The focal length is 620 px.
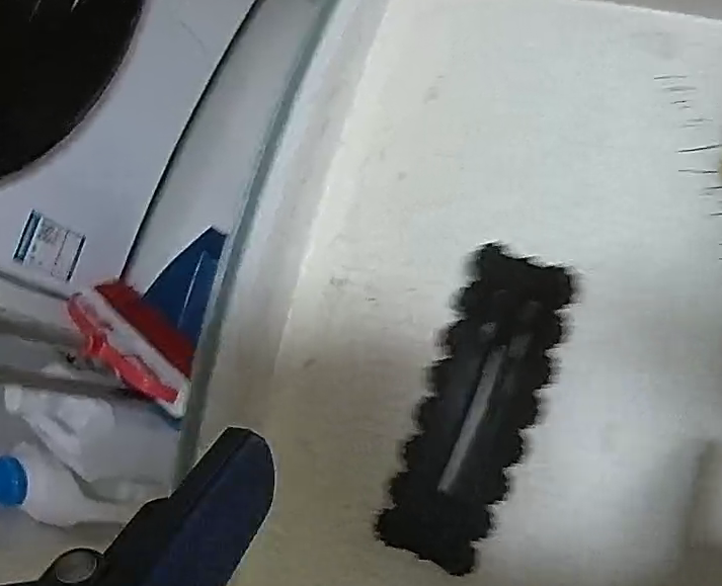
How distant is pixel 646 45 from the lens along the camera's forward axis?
0.163 m

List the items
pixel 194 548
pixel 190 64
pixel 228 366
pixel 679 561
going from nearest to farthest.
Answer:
pixel 194 548
pixel 679 561
pixel 228 366
pixel 190 64

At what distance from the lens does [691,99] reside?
15.4cm

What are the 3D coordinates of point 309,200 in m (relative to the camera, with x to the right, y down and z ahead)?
(-0.016, -0.027, 0.184)

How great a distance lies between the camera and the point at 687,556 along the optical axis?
0.427 feet

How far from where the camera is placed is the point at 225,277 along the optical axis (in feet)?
0.519

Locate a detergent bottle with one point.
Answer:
(50, 485)

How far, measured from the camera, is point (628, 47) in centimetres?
16.5

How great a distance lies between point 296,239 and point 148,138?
30.93 inches

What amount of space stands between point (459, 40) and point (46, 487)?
2.423 feet

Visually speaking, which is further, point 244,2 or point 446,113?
point 244,2

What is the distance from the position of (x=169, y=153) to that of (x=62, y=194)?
0.208 metres

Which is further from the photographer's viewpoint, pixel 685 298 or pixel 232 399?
pixel 232 399

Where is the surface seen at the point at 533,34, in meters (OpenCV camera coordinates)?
(0.051, -0.081, 0.177)

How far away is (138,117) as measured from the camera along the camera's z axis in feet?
2.763

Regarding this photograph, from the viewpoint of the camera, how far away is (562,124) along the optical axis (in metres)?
0.167

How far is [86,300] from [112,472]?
0.708ft

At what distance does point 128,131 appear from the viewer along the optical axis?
83.2cm
